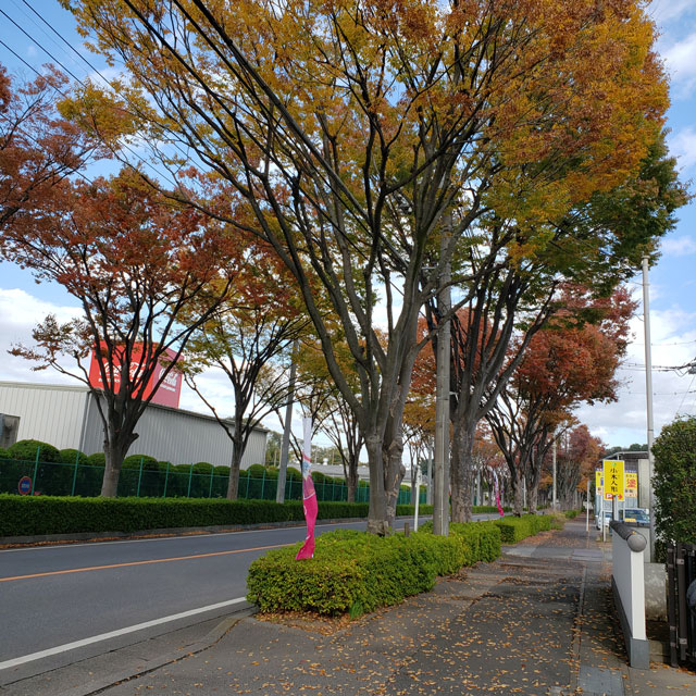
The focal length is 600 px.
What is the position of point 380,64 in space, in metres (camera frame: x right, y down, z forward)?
(0.42, -3.70, 7.90)

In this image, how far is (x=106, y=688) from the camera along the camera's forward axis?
436 centimetres

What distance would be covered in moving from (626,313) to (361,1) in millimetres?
18574

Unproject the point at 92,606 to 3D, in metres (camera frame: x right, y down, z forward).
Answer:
(-3.13, 3.17, 7.41)

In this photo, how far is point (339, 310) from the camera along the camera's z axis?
30.6ft

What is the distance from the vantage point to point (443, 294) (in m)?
13.1

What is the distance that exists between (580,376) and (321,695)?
22.0 meters

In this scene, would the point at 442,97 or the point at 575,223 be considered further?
the point at 575,223

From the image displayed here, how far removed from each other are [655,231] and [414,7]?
732 centimetres

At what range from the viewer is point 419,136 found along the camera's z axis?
9.47 m

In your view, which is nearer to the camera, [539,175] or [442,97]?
[442,97]

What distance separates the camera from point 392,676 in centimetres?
483

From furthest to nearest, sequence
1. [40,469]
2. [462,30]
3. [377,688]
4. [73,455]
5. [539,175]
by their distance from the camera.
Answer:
[73,455]
[40,469]
[539,175]
[462,30]
[377,688]

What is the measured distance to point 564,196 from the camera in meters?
9.53

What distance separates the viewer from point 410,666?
16.9ft

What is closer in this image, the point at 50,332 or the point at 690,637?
the point at 690,637

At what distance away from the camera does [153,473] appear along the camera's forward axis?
25.8 metres

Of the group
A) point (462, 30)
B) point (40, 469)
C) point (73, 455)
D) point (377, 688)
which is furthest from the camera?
point (73, 455)

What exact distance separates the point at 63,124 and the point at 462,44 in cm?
879

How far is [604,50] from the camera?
789cm

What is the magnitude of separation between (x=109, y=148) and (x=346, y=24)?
16.7 feet

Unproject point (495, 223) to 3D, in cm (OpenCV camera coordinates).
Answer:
(275, -232, 1127)

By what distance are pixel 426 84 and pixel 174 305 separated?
10627mm
